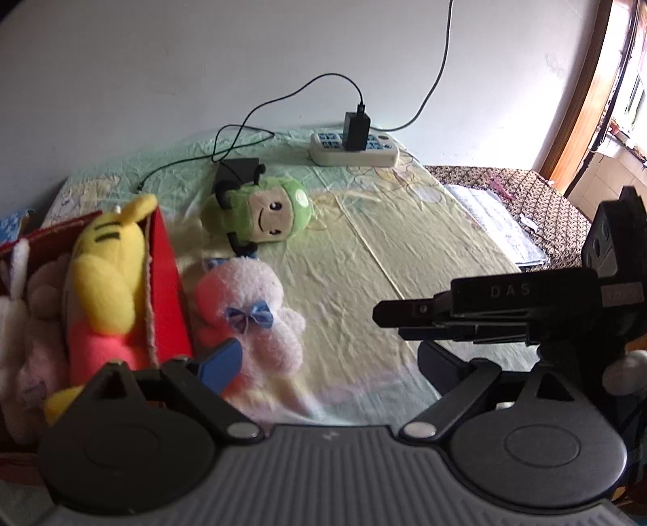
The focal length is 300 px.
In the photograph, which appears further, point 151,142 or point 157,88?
point 151,142

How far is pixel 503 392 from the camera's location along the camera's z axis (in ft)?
0.265

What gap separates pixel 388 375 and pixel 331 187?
320 millimetres

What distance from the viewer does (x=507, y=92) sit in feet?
2.437

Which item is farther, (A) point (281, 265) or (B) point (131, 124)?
(B) point (131, 124)

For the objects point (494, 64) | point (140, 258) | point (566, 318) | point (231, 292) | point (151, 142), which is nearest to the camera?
point (566, 318)

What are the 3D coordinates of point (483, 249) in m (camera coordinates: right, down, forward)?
(0.236, -0.033, 0.430)

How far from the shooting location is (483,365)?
0.301ft

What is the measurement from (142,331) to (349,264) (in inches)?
10.47

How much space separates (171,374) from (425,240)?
397 millimetres

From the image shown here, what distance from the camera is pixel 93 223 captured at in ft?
0.508

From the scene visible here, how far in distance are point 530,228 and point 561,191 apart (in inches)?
31.73

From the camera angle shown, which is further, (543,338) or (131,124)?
(131,124)

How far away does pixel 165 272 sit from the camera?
0.210 meters

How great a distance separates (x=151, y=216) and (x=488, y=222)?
28.53 inches

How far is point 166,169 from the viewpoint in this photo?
1.578 ft

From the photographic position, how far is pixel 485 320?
14.7 centimetres

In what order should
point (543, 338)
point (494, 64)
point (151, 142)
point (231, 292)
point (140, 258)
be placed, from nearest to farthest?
point (543, 338)
point (140, 258)
point (231, 292)
point (151, 142)
point (494, 64)

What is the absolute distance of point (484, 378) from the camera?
8.2 centimetres

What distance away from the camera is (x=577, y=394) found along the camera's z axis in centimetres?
6.1

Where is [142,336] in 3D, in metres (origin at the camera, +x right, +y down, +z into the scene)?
(-0.107, 0.038, 0.144)

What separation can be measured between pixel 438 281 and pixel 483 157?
2.653 feet

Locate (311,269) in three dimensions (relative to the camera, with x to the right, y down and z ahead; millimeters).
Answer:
(-25, 0, 359)
